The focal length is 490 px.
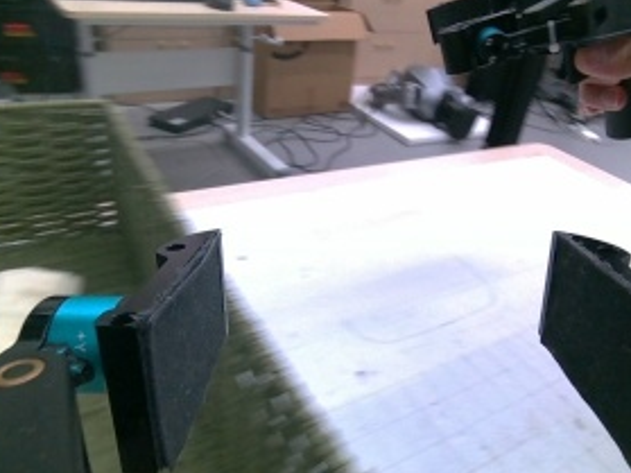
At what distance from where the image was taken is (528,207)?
57.4 centimetres

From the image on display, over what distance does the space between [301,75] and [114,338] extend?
258.9 cm

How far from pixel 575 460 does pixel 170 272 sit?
0.304 metres

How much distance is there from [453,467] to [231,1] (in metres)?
1.604

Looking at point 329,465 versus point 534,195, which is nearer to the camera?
point 329,465

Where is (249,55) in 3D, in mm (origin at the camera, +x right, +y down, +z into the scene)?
(-255, -714, 1952)

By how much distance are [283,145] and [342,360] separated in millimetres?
2027

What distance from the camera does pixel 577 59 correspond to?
27.4cm

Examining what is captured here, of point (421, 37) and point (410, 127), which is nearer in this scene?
point (410, 127)

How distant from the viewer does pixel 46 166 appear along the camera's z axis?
0.381 metres

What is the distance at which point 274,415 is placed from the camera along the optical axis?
170 millimetres

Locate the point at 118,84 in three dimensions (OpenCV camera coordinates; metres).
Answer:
(-0.712, -0.550, 1.815)

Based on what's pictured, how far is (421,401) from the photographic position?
0.317 m

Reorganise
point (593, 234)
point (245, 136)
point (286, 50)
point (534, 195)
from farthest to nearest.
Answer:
point (286, 50) > point (245, 136) > point (534, 195) > point (593, 234)

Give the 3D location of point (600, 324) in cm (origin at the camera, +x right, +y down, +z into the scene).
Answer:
(4.9, 1.5, 8.2)

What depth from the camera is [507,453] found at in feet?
0.952

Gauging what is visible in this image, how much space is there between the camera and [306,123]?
2565 millimetres

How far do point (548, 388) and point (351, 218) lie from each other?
248mm

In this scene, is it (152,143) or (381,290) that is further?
(152,143)

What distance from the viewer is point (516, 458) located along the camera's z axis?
288 millimetres

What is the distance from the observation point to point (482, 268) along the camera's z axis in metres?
0.454

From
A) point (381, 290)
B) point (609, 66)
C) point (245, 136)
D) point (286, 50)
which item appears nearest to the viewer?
point (609, 66)

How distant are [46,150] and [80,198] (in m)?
0.045
